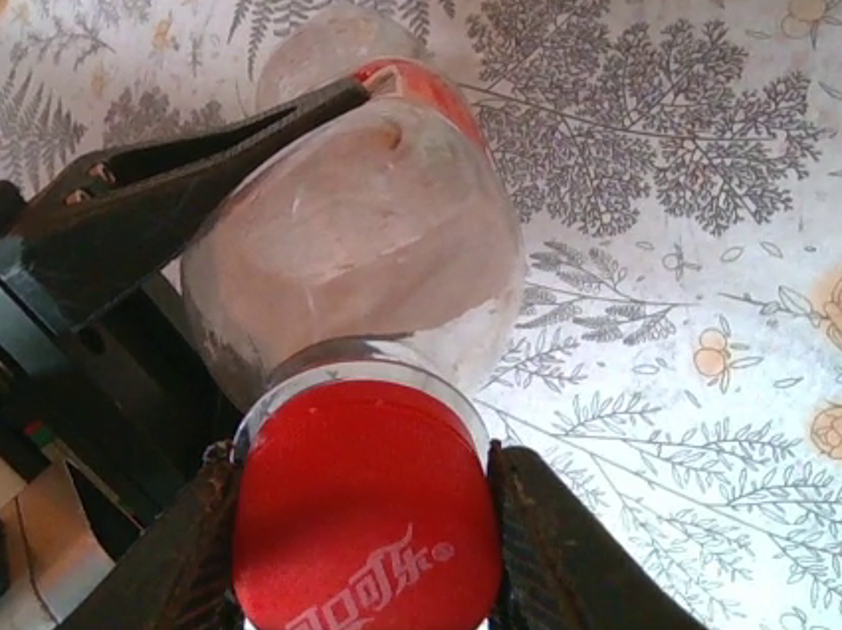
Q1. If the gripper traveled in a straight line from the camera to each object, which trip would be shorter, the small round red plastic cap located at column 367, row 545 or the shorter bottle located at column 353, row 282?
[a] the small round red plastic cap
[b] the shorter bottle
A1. a

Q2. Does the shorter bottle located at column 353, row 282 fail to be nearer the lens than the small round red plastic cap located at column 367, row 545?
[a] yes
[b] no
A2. a

